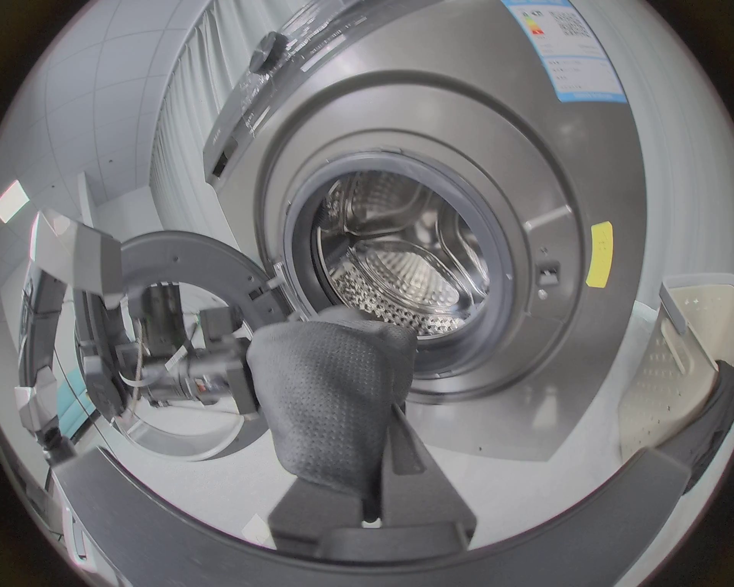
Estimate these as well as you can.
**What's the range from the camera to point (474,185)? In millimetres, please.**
Around 141 millimetres.

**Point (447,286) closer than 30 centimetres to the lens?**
no

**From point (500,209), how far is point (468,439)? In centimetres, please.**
It's about 41.8 centimetres.

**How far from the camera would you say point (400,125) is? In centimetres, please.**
The depth is 14.1 centimetres.

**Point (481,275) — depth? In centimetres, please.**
45.6 centimetres.

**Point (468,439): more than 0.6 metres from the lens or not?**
no

